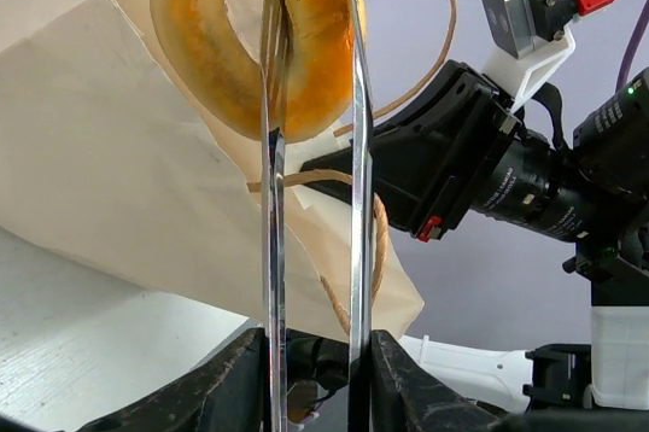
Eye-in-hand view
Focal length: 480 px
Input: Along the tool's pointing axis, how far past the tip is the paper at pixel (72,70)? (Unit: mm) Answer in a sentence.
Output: The gripper's remaining advance to be level with the paper at pixel (72,70) is 120 mm.
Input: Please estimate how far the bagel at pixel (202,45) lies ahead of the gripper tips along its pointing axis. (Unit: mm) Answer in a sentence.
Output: Looking down the gripper's axis, the fingertips are behind the bagel at pixel (202,45) by 62 mm.
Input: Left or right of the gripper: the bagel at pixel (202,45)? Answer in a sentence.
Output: With respect to the fingers, the bagel at pixel (202,45) is located on the left.
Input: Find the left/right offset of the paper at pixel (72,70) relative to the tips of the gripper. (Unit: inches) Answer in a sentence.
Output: Taken left-right from the claw, the paper at pixel (72,70) is located 4.3 in left.
